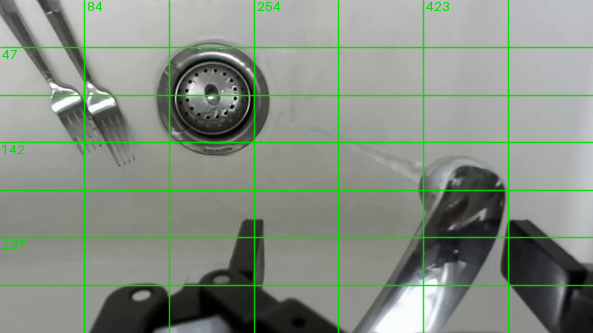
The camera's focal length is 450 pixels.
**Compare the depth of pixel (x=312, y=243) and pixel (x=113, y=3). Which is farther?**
pixel (x=312, y=243)

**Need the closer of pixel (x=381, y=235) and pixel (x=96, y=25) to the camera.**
pixel (x=96, y=25)

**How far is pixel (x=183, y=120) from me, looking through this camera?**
about 470 mm

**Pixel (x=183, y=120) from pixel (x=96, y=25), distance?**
about 119 mm

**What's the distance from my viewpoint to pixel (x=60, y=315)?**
about 457 mm

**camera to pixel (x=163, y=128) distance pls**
about 466 mm

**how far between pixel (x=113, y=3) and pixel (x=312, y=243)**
about 322 mm

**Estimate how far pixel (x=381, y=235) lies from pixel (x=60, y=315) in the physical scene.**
about 359 mm

